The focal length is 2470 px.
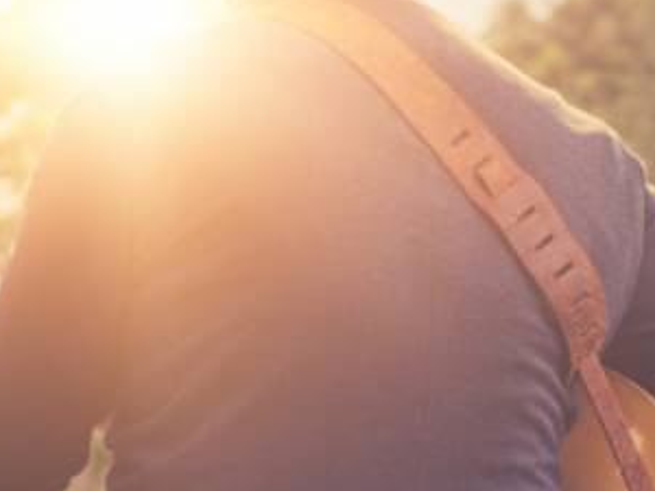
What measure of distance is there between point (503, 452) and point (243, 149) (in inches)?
13.1

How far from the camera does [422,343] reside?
2019mm

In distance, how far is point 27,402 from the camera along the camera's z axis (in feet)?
6.91

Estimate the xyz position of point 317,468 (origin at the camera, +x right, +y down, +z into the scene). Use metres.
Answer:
(-0.01, 0.18, 1.97)

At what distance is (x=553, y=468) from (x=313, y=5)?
46 centimetres

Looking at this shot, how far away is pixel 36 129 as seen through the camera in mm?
29464

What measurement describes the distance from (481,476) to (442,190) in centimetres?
24

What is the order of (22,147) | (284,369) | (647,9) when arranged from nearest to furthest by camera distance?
(284,369)
(22,147)
(647,9)

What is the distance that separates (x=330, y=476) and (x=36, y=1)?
28.2 meters

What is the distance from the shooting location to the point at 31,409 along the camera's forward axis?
2111 mm

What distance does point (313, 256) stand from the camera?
6.57 ft

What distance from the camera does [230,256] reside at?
6.58 ft

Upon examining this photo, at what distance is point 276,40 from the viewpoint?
6.96 feet

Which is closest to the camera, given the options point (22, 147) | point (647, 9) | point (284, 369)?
point (284, 369)

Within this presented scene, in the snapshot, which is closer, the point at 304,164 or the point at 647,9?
the point at 304,164

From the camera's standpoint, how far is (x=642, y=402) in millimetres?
2385

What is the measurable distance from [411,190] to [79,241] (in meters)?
0.28

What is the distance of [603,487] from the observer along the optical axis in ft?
7.53

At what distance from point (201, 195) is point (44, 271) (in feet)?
0.48

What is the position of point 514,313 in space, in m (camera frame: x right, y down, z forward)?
(0.16, 0.06, 2.10)

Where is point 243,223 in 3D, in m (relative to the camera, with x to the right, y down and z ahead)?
(-0.07, -0.02, 2.01)

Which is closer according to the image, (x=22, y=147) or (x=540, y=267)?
(x=540, y=267)

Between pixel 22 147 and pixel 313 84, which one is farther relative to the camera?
pixel 22 147
